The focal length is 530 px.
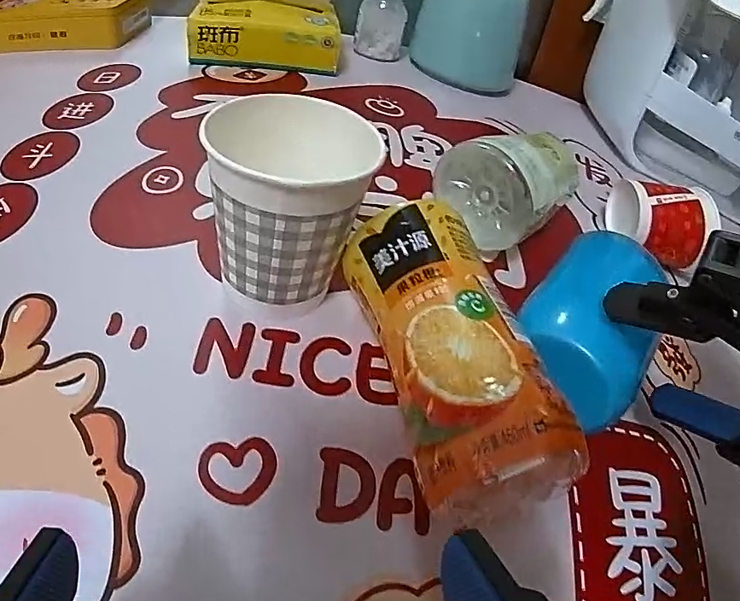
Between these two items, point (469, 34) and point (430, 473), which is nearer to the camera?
point (430, 473)

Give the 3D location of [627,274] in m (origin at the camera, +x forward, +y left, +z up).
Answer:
(0.241, -0.130, 0.018)

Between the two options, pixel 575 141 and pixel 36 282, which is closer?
pixel 36 282

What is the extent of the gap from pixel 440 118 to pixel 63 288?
342mm

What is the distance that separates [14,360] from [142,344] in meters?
0.061

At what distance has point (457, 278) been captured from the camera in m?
0.202

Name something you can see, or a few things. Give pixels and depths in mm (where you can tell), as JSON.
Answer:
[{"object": "tissue box", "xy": [265, 36], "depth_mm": 418}, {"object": "checked paper cup", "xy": [286, 202], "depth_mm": 187}, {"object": "clear bottle", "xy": [508, 184]}, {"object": "orange juice bottle", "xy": [470, 364], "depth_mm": 177}, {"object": "red paper cup", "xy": [662, 218], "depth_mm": 338}, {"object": "blue plastic cup", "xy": [584, 339], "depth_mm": 210}]

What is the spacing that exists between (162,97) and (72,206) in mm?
152

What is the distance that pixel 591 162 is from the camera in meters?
0.477

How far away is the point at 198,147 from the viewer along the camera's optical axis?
33.2 centimetres

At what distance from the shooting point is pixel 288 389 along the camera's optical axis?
8.61 inches

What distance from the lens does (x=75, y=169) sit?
294 mm

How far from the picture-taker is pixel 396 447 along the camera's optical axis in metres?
0.213

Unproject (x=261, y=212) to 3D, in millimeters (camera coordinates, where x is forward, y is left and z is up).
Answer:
(192, 39, 34)

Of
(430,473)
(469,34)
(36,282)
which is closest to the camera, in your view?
(430,473)

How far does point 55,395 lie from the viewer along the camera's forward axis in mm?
187

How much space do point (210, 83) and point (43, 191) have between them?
18.9 centimetres

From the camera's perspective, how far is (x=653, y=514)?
22.5 centimetres
